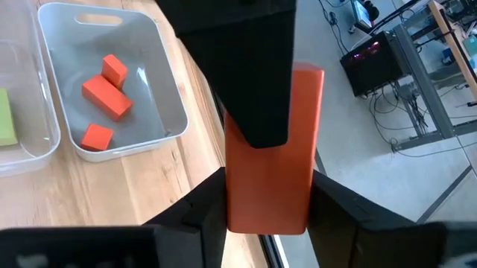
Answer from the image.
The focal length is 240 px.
1. Please tell me whether the lime green bar at (7, 130) or the red block at (101, 93) is farther from the camera. Answer in a sentence.
Of the lime green bar at (7, 130) and the red block at (101, 93), the one farther from the camera is the red block.
2. gripper aperture needed for the red block at (101, 93)? Answer in a sentence.
From the image, the width of the red block at (101, 93) is estimated at 1.4 inches.
